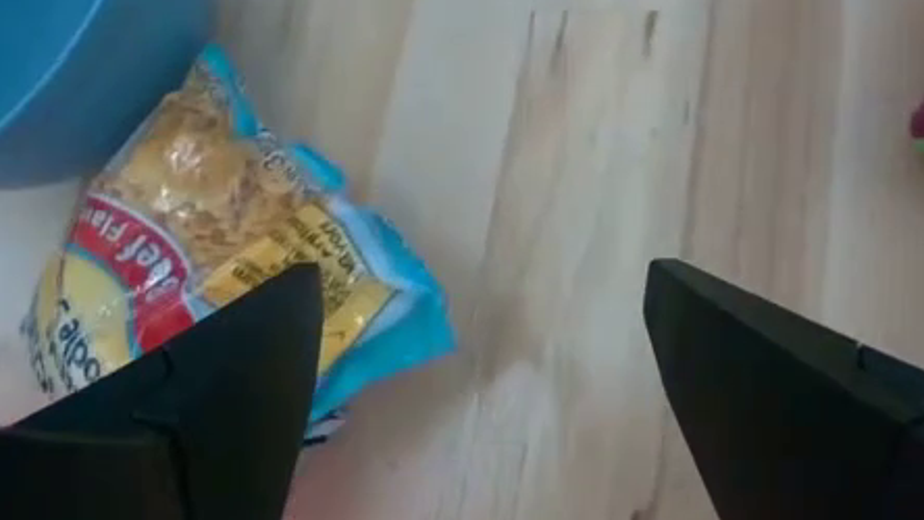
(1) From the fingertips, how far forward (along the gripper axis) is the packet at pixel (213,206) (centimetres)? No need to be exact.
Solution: 7
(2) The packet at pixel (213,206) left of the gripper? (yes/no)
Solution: yes
